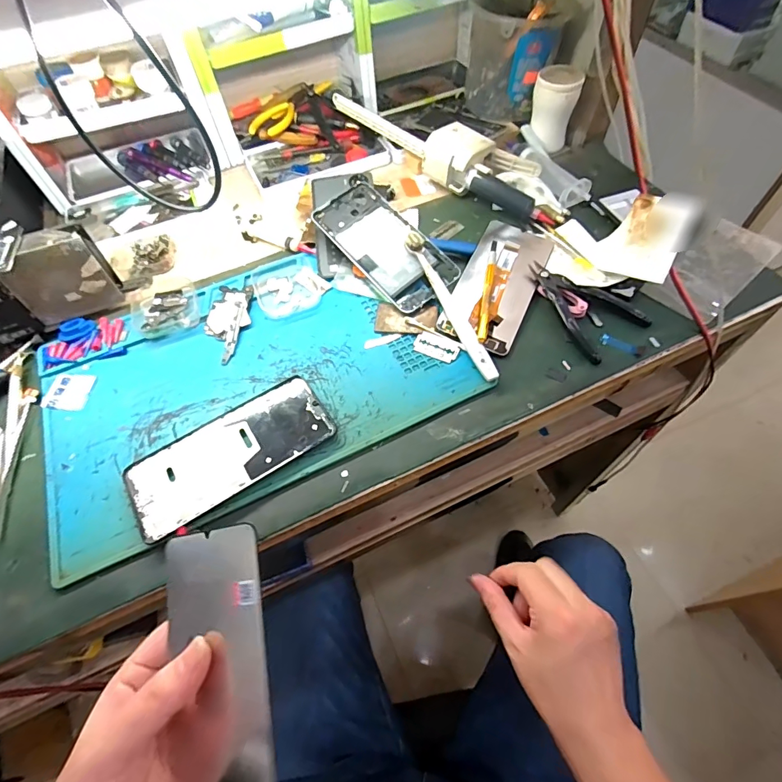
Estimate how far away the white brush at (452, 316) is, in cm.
42.0
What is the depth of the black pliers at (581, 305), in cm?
42.7
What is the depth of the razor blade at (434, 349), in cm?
41.2
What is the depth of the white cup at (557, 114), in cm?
55.0
